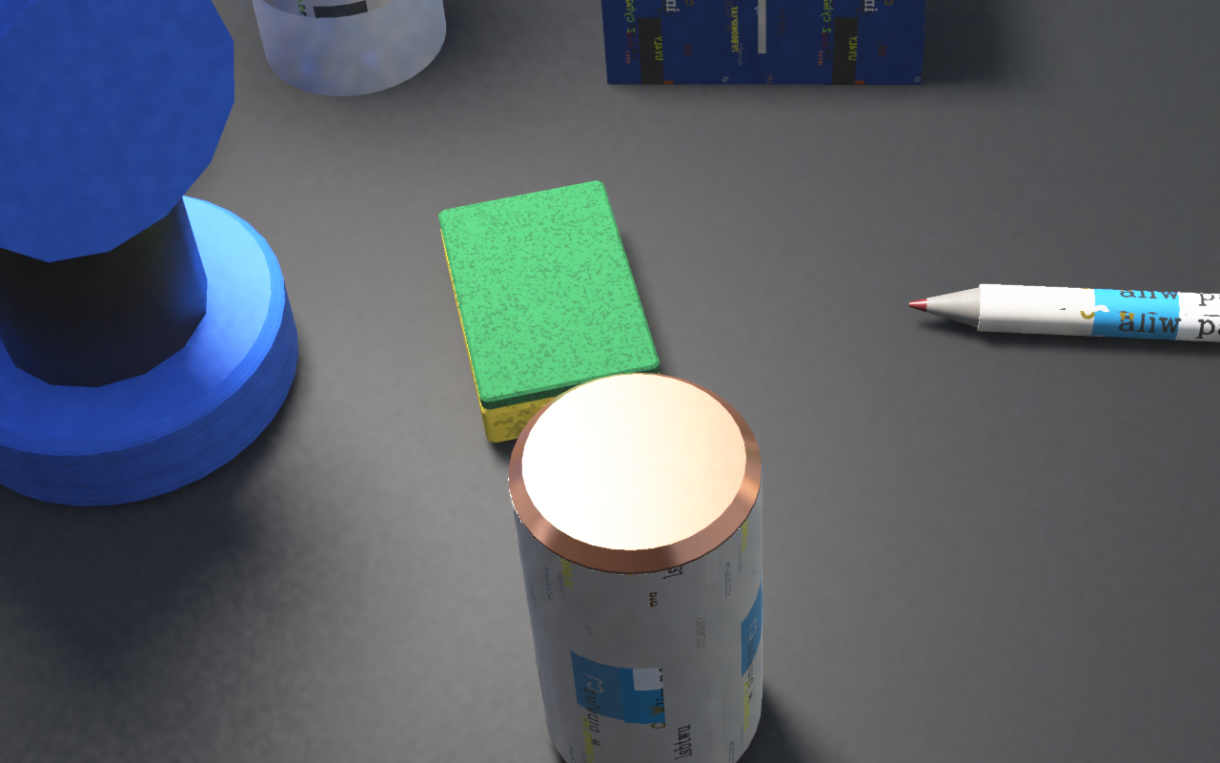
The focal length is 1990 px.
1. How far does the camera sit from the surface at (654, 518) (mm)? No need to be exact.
501mm
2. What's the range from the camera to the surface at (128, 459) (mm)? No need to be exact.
649mm
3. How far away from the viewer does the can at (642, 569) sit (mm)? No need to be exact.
495mm
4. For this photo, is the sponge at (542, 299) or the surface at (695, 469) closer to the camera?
the surface at (695, 469)
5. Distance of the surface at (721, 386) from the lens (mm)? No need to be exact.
689mm
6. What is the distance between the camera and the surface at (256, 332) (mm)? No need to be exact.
670mm
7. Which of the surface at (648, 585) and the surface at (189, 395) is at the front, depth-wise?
the surface at (648, 585)
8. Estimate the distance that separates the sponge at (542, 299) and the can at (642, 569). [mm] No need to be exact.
208mm
